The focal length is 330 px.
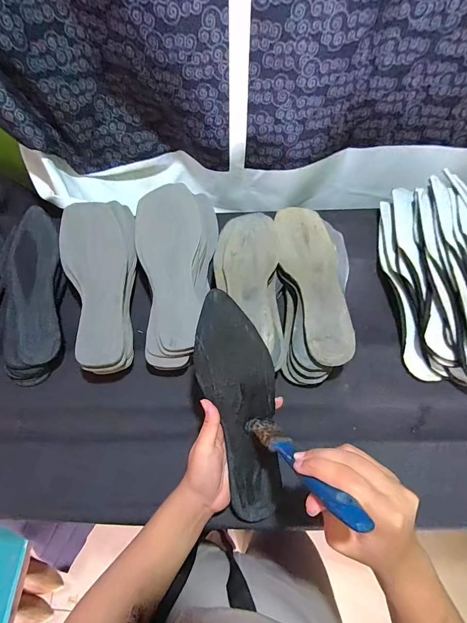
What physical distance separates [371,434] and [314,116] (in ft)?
1.71

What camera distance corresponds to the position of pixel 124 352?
15.94 inches

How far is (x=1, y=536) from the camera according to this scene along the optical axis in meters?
0.54

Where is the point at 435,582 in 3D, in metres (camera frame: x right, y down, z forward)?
(0.161, 0.219, 0.253)

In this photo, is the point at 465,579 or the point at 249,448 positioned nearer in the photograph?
the point at 249,448

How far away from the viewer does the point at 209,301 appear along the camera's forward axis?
0.33 meters

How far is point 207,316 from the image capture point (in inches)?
13.08

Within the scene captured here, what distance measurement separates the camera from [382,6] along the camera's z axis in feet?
1.74

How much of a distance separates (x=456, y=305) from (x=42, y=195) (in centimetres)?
67.4

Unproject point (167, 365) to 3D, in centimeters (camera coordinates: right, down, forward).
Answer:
(-8.9, 7.4, 41.6)

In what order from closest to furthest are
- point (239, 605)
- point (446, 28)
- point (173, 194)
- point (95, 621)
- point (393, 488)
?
point (393, 488) → point (95, 621) → point (239, 605) → point (173, 194) → point (446, 28)

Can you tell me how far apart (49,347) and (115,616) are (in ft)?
1.03

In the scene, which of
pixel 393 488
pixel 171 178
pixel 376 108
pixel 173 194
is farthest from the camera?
pixel 171 178

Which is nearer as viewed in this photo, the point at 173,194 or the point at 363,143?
the point at 173,194

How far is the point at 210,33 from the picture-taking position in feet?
1.69

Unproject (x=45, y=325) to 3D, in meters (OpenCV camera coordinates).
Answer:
(-0.259, 0.021, 0.425)

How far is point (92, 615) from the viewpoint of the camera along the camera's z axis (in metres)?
0.27

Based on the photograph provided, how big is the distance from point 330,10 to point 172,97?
0.790 ft

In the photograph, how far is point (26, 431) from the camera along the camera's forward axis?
1.338 feet

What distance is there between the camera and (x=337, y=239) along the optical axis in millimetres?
519

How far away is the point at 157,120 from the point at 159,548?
0.68m

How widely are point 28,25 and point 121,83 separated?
0.14 metres
